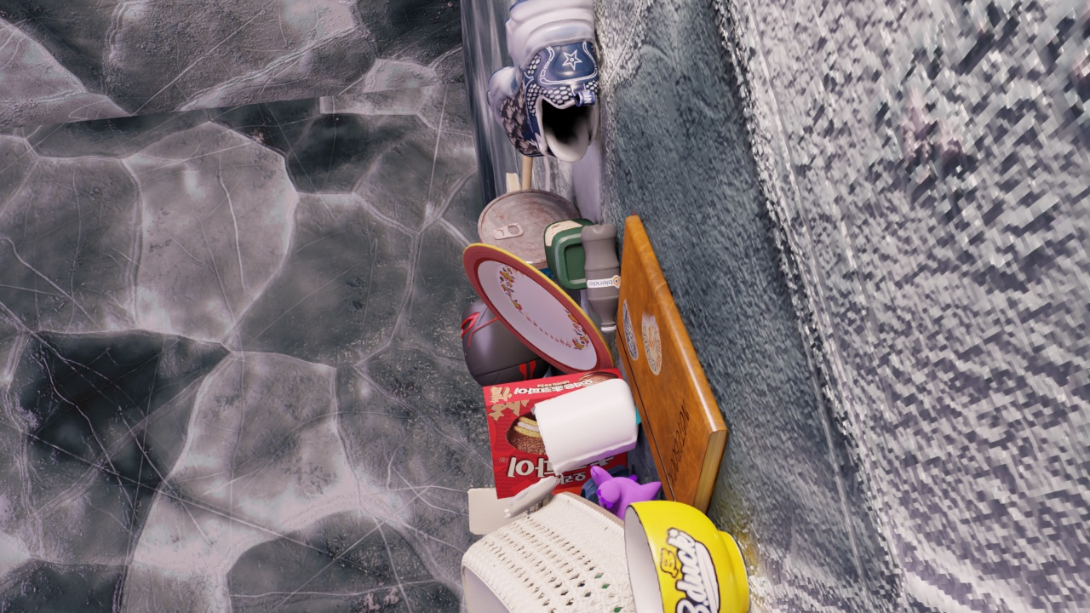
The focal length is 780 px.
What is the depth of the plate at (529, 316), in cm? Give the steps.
Edge pixels: (469, 244), (596, 369)
True span ≈ 21.1 cm
Span in the image = √((596 - 469)² + (369 - 244)²) = 178 px
Depth = focal length × true span / span in the image = 780 × 21.1 / 178 = 92.5 cm
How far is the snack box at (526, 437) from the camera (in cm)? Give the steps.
Edge pixels: (491, 462), (634, 445)
True span ≈ 16.3 cm
Span in the image = √((634 - 491)² + (462 - 445)²) = 144 px
Depth = focal length × true span / span in the image = 780 × 16.3 / 144 = 88.3 cm
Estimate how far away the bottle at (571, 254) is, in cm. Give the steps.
Edge pixels: (574, 219), (567, 289)
True span ≈ 8.0 cm
Span in the image = √((574 - 567)² + (289 - 219)²) = 70 px
Depth = focal length × true span / span in the image = 780 × 8.0 / 70 = 89.1 cm
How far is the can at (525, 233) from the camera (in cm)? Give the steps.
Edge pixels: (477, 231), (580, 215)
True span ≈ 13.1 cm
Span in the image = √((580 - 477)² + (231 - 215)²) = 104 px
Depth = focal length × true span / span in the image = 780 × 13.1 / 104 = 98.2 cm
